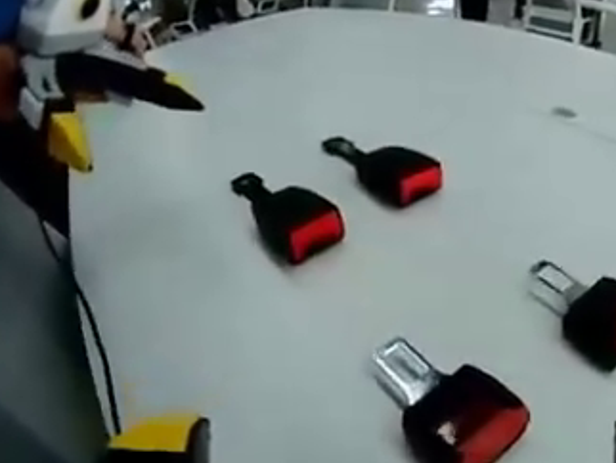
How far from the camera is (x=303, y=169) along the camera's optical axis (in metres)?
0.421

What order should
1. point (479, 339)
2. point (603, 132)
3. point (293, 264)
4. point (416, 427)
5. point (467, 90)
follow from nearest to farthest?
point (416, 427) < point (479, 339) < point (293, 264) < point (603, 132) < point (467, 90)

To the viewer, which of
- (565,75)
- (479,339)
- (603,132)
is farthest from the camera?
(565,75)

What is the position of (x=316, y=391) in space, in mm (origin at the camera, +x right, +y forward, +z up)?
(2, 217, -90)

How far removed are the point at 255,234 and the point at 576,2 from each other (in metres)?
3.188

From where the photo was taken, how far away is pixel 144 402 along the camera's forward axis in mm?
227

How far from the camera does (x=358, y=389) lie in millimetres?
213

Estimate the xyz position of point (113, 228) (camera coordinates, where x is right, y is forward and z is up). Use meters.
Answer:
(-0.210, 0.398, 0.005)

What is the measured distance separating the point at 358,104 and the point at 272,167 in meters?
0.199

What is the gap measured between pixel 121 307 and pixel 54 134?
0.469ft

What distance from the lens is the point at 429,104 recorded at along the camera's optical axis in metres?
0.530

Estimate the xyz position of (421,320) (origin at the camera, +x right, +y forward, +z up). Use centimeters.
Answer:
(7.0, 24.2, -5.6)

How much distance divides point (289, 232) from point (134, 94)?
0.193 metres

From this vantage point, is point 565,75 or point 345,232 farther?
point 565,75

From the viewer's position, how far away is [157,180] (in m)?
0.464

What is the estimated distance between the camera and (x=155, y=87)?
327mm

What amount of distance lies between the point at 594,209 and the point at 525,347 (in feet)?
0.591

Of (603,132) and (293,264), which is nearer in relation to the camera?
(293,264)

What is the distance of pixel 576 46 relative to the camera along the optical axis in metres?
0.829

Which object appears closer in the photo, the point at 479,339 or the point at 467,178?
the point at 479,339

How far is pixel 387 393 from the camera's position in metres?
0.207

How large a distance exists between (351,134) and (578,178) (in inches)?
10.44

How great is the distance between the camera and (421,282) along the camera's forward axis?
268 mm
